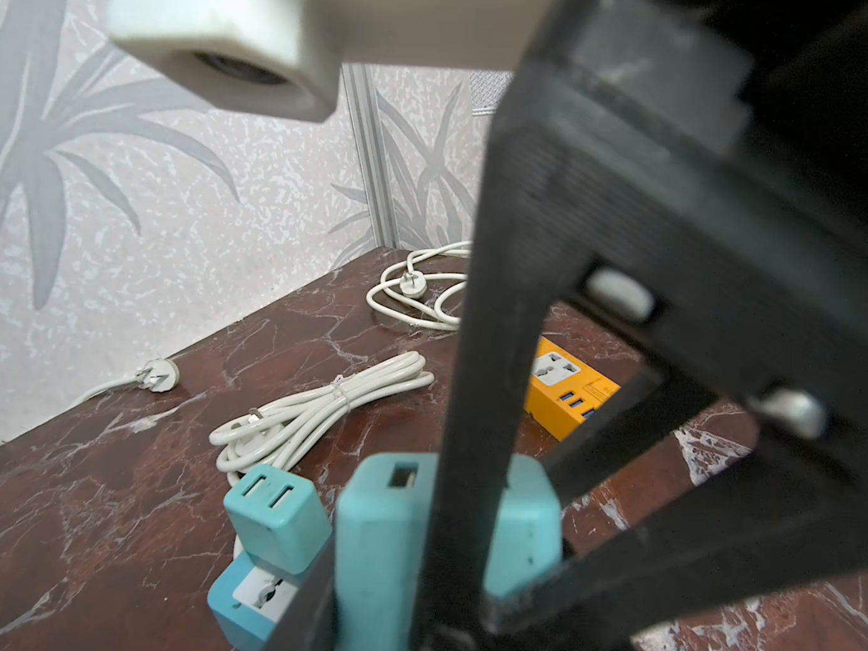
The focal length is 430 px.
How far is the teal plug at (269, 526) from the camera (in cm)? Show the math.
Real size: about 4.4 cm
Edge pixels: (251, 554), (303, 478)
Size in the image = sqrt((303 - 251)^2 + (554 - 478)^2) = 92 px
Depth = focal length * real size / size in the image = 430 * 4.4 / 92 = 20.6 cm
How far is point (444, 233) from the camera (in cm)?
74.5
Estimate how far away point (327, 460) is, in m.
0.326
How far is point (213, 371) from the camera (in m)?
0.455
